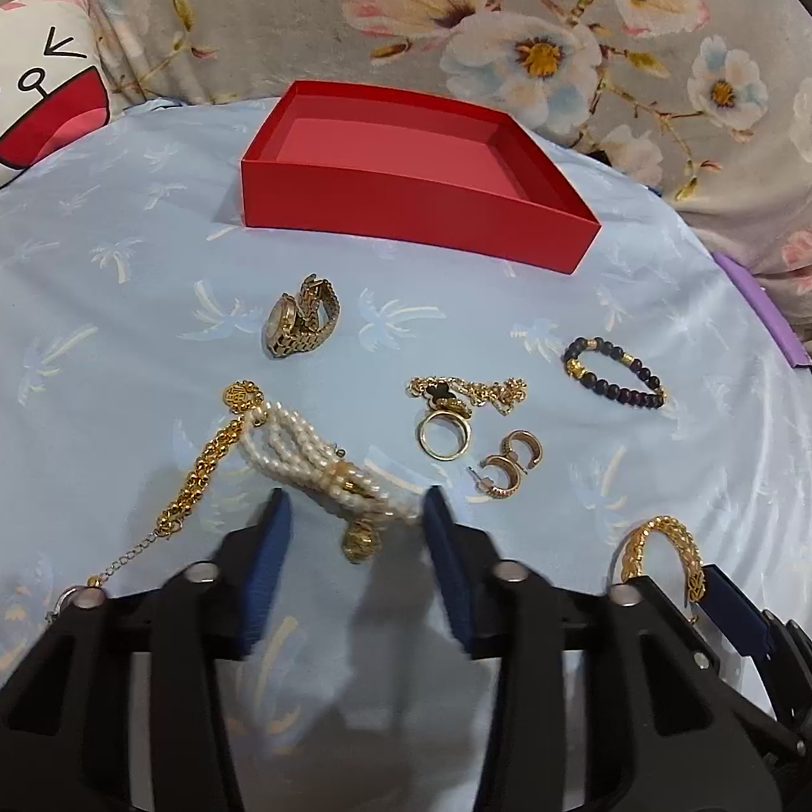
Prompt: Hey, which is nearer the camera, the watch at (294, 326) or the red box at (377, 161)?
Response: watch

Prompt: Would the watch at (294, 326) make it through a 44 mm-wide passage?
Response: Yes

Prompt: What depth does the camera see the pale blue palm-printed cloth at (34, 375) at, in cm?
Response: 14.1

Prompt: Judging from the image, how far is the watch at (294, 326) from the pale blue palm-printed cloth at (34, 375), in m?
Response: 0.129

